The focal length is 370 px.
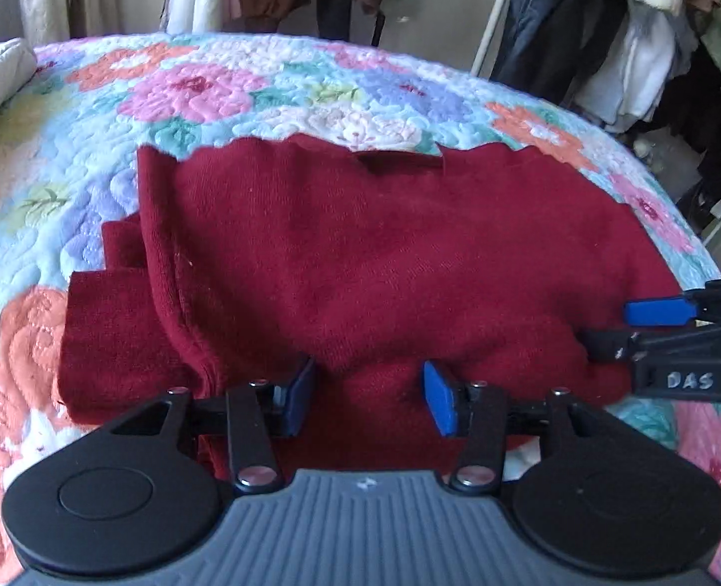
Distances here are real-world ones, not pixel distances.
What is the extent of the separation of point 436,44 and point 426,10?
0.122m

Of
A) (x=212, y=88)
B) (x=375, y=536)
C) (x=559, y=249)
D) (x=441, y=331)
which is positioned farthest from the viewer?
(x=212, y=88)

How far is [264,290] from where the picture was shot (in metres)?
0.172

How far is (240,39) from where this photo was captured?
448 millimetres

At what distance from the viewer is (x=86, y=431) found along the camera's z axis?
118 millimetres

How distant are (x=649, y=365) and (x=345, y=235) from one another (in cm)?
17.1

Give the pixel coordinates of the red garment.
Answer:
(385, 252)

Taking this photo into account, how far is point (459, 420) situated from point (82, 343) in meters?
0.145

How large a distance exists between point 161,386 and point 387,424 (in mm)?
89

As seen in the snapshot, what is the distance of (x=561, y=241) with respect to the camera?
229 millimetres

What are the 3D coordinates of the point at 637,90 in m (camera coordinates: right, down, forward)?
(0.788, -0.569, 0.714)

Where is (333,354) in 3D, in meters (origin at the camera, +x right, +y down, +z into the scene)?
(-0.011, 0.026, 0.156)

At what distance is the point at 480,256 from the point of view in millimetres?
197

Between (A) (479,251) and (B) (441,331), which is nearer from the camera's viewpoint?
(B) (441,331)

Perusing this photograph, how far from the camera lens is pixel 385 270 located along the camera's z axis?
183 millimetres

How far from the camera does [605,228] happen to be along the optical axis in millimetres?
254

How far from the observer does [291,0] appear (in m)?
0.641

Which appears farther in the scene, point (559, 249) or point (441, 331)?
point (559, 249)
